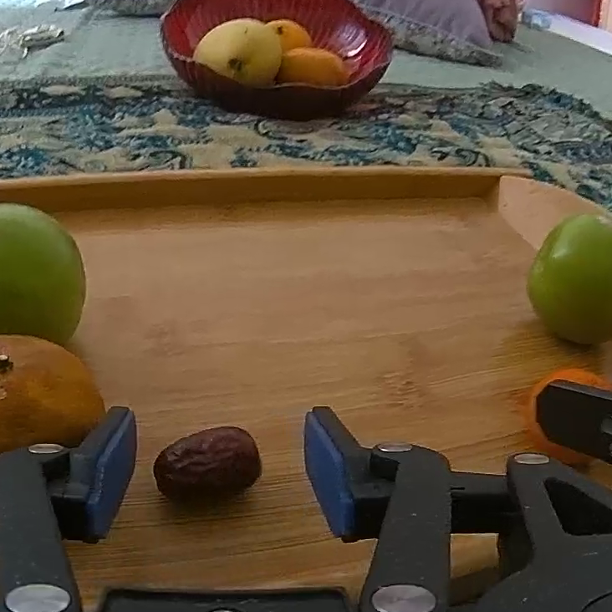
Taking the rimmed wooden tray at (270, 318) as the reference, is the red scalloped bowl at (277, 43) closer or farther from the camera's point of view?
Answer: farther
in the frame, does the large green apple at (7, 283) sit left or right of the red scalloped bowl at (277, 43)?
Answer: left
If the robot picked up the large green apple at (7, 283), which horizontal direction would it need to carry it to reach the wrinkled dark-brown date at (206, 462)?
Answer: right
